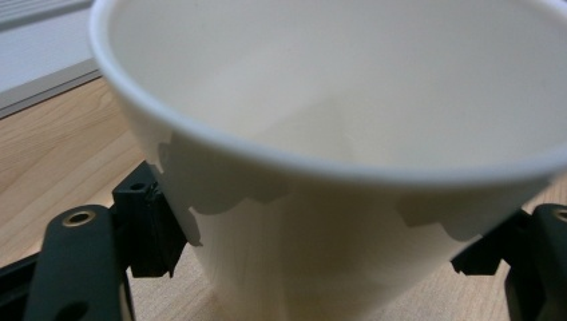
the depth at point (87, 211)? I need it in mm. The depth is 70 mm.
the depth at the wooden table at (59, 153)? I need it in mm. The depth is 154 mm.
the depth at point (157, 224)? I need it in mm. The depth is 74 mm.
the depth at point (34, 142)? I need it in mm. The depth is 158 mm.
the depth at point (80, 169)? I need it in mm. The depth is 148 mm.
the depth at point (34, 75)? I need it in mm. The depth is 171 mm.
i need the depth for point (8, 221)
I need it in mm. Maybe 127 mm.
